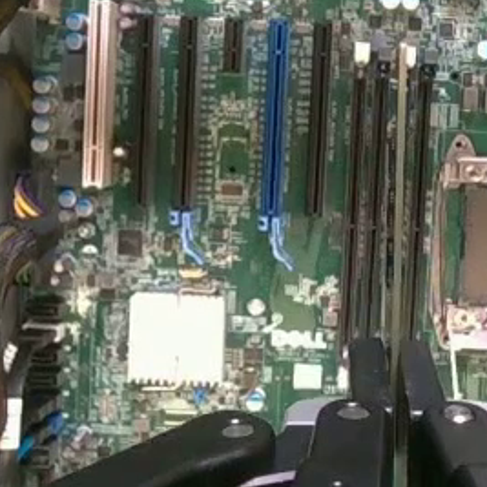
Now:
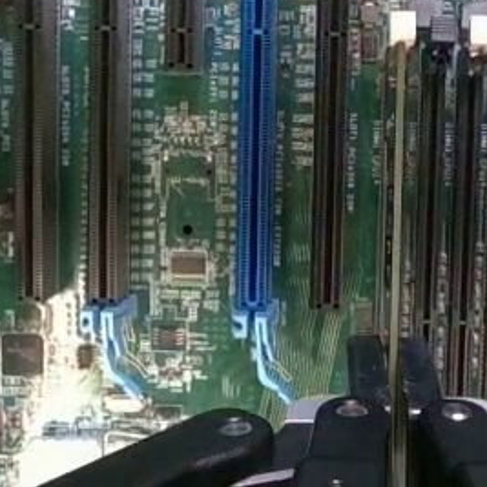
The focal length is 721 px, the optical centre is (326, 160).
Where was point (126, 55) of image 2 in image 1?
[199, 63]
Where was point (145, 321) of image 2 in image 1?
[205, 224]
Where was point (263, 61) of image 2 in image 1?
[281, 69]
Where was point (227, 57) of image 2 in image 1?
[259, 66]
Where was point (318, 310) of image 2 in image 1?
[309, 218]
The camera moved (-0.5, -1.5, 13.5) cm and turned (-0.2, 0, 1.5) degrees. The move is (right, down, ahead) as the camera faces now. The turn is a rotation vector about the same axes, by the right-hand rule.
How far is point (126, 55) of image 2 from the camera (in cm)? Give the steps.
Same point in image 1: (199, 63)
Lens distortion: small
Without the rotation = (199, 63) rotated by (0.2, 0, -1.5) degrees = (196, 64)
Disparity in x = 196 − 126 = 70 px
Pixels from centre = 196 − 326 = -130 px
Depth = (focal length × move right − pixels from centre × move ahead) / disparity = (721 × (-0.5) − (-130) × 13.5) / 70 = (-360.5 − (-1755)) / 70 = 1394.5 / 70 = 19.9 cm
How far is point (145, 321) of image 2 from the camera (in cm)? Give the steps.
Same point in image 1: (205, 224)
Lens distortion: small
Without the rotation = (205, 224) rotated by (0.2, 0, -1.5) degrees = (207, 225)
Disparity in y = 225 − 321 = -96 px
Pixels from centre = 225 − 160 = 65 px
Depth = (focal length × move down − pixels from centre × move ahead) / disparity = (721 × (-1.5) − 65 × 13.5) / (-96) = (-1081.5 − 877.5) / (-96) = -1959 / (-96) = 20.4 cm
